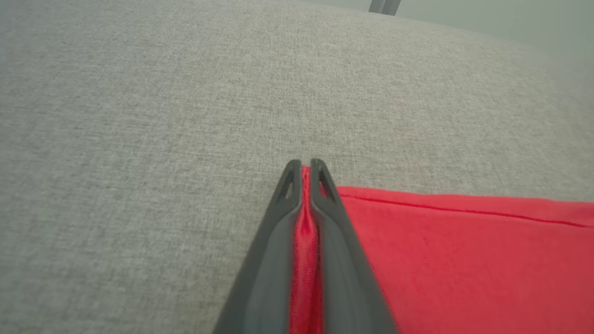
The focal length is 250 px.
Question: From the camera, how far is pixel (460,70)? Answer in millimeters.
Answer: The camera is 180 mm from pixel (460,70).

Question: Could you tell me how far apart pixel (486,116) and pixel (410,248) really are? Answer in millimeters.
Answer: Looks like 112 mm.

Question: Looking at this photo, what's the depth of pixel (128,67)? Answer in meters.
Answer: That's 0.138 m.

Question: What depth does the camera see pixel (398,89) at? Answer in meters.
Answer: Pixel (398,89) sits about 0.155 m away.

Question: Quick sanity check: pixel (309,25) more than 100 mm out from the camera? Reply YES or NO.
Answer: YES.

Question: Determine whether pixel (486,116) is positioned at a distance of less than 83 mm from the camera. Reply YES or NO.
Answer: NO.

